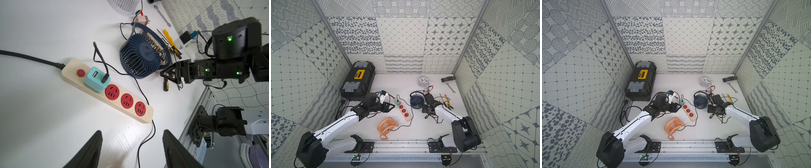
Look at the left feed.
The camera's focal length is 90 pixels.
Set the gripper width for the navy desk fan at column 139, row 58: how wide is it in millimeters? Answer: 148 mm
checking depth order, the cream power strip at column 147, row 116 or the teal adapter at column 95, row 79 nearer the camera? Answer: the teal adapter
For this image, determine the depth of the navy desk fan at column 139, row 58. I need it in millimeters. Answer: 276 mm
